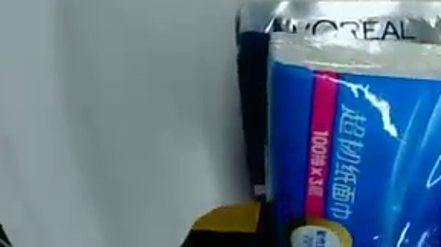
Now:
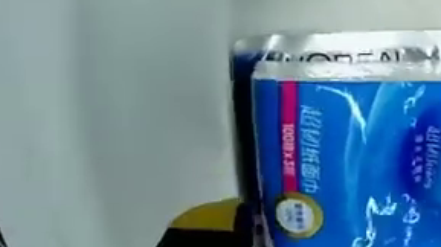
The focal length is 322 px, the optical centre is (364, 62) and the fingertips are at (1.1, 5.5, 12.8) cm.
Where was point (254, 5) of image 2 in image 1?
out of view
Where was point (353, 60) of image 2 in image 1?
[359, 28]
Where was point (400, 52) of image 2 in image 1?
[404, 22]
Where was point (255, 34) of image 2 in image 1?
[258, 0]
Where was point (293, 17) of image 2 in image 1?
out of view
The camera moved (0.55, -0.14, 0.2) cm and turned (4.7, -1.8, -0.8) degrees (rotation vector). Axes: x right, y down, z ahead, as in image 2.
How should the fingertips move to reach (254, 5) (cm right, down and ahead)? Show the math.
Same point in image 1: out of view, so can't triangulate
Depth by eye ≈ 15.0 cm
Right of the camera ≈ -5.5 cm
Down from the camera ≈ -2.8 cm
From the fingertips = (right, down, depth) - fingertips = (-5.5, -2.8, 15.0) - (1.1, 5.5, 12.8) = (-6.6, -8.3, 2.2) cm
Is that point where the fingertips would close? no
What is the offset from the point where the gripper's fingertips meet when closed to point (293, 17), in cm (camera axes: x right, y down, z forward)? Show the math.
Same point in image 1: out of view, so can't triangulate
Depth by eye ≈ 15.6 cm
Right of the camera = (x - centre x) · depth / focal length = (293 - 364) · 15.6 / 322 = -3.4 cm
Down from the camera = (y - centre y) · depth / focal length = (17 - 62) · 15.6 / 322 = -2.2 cm
From the fingertips = (right, down, depth) - fingertips = (-3.4, -2.2, 15.6) - (1.1, 5.5, 12.8) = (-4.5, -7.7, 2.8) cm
Is that point where the fingertips would close? no
